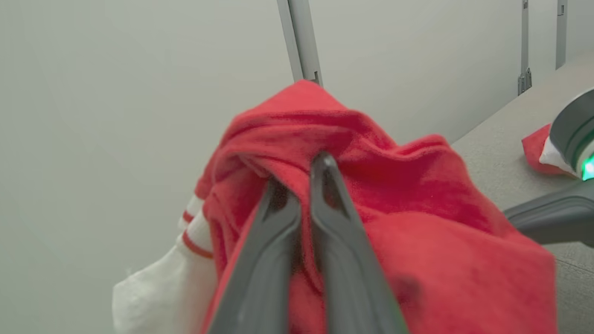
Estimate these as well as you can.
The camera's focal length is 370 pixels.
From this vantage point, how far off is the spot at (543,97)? 28.8in or so.
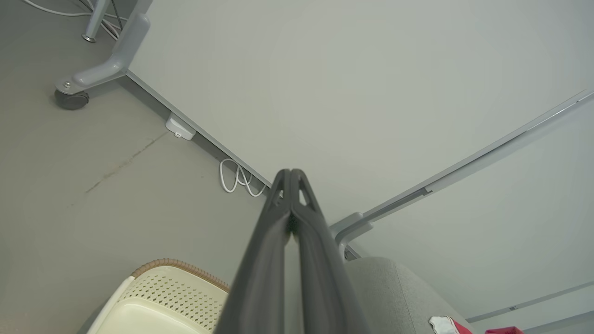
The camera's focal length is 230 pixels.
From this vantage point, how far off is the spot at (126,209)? 20.2in or so.
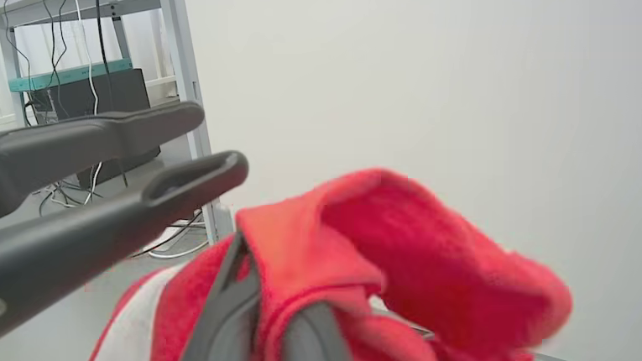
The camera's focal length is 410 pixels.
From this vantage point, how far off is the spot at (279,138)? 29.8in or so.
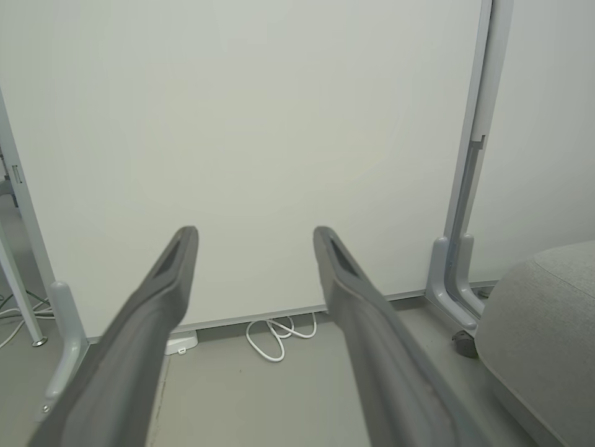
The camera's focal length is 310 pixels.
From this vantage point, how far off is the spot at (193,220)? 25.9in or so.
